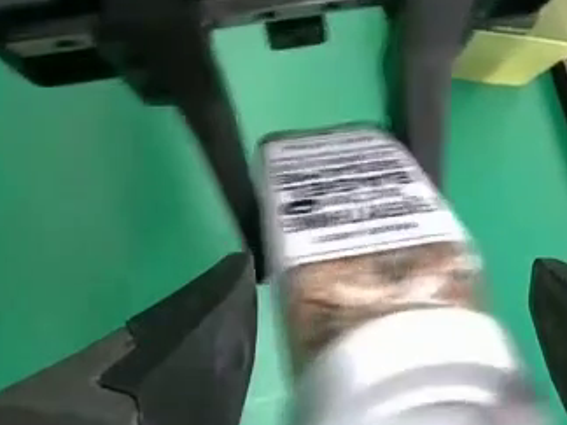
(1) Are the camera and the point at column 214, row 132 less than 23 cm apart? (Y/N)
Solution: Y
(2) Could you tell me how far apart the point at column 370, row 280 and the point at column 214, row 132 really are? No need to be exact. Tell me briefly.
Solution: About 7 cm.
(3) Could you estimate how far the point at column 116, row 137 is from the camera? No need to be exact. Tell me briefly.
Solution: 36 cm, roughly.
(4) The point at column 370, row 280 or the point at column 480, row 51: which one is nearer the camera? Tell me briefly.
Solution: the point at column 370, row 280
(5) How far is the point at column 361, row 301 from where the picture was taken? No need to be exact. Tell me briefly.
Solution: 10 cm or so.
(6) Could you estimate how far the point at column 357, row 343 is from the camera? No need to be exact. Tell me briefly.
Solution: Looks like 9 cm.
(7) what is distance between the point at column 116, row 137 and the point at column 361, row 301
No need to be exact. Tell me briefly.
Solution: roughly 29 cm
(8) What's the distance to the point at column 170, row 308 from the camera position? No need to be exact. Answer in a sentence.
Solution: It's roughly 8 cm from the lens.
